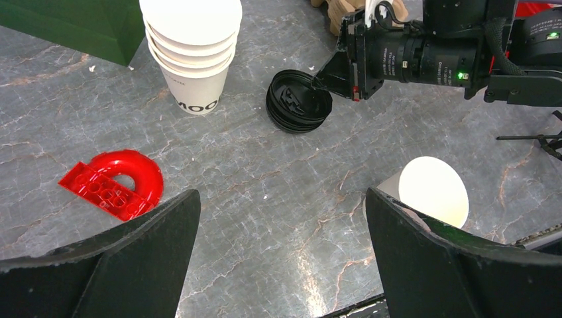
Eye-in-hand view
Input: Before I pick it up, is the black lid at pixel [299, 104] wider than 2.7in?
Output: Yes
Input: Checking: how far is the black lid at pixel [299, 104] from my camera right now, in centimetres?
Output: About 40.2cm.
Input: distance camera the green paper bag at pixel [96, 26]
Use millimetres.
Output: Looks like 330mm.
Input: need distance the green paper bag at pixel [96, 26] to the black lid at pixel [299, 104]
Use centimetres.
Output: approx 26.2cm
